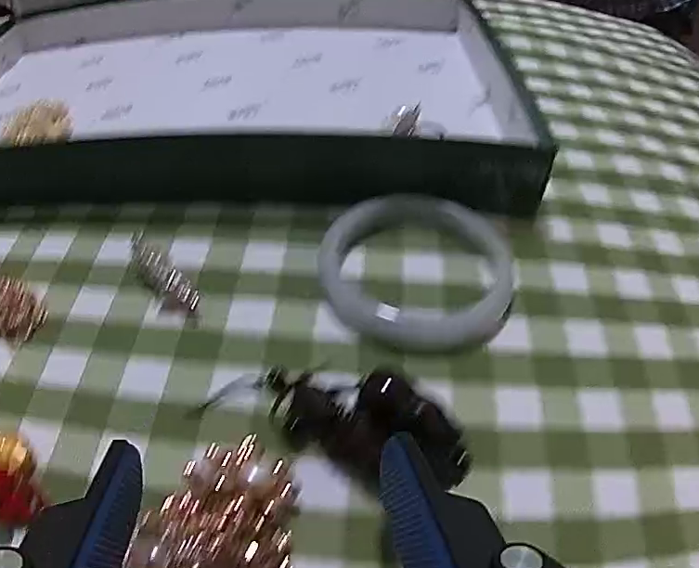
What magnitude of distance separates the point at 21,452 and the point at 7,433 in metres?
0.01

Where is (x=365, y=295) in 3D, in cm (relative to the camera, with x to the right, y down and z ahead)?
(0.5, 0.4, 19.3)

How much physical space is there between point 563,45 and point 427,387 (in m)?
0.32

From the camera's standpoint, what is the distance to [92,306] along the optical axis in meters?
0.18

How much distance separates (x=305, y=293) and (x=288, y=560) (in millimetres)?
92

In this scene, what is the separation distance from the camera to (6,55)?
0.34m

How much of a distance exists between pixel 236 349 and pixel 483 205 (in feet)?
0.37

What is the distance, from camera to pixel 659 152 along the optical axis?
280mm

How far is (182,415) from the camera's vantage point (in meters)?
0.16

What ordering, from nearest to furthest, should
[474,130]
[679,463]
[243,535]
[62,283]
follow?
[243,535] → [679,463] → [62,283] → [474,130]

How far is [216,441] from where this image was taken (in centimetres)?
15.1

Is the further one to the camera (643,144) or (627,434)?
(643,144)

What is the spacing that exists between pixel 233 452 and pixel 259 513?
0.83 inches

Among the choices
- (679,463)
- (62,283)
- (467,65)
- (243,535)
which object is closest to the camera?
(243,535)

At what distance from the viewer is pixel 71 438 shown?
147 mm

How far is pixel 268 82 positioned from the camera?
0.996 ft

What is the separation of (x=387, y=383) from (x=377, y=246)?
7.2cm

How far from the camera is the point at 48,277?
0.634ft

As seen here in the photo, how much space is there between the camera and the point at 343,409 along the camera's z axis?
150 mm

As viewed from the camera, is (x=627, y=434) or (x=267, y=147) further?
(x=267, y=147)

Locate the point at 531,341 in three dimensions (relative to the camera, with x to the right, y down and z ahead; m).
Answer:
(0.061, 0.018, 0.182)

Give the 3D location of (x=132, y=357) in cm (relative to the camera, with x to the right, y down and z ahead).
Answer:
(-6.8, 2.3, 17.0)

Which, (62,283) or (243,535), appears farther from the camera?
(62,283)
